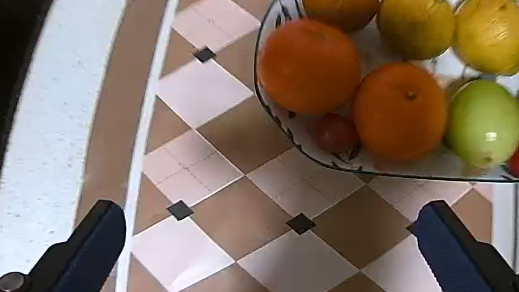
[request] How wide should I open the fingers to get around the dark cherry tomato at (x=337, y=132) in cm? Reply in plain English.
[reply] About 2.7 centimetres.
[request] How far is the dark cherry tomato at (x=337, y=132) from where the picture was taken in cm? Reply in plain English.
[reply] I'd estimate 22.6 centimetres.
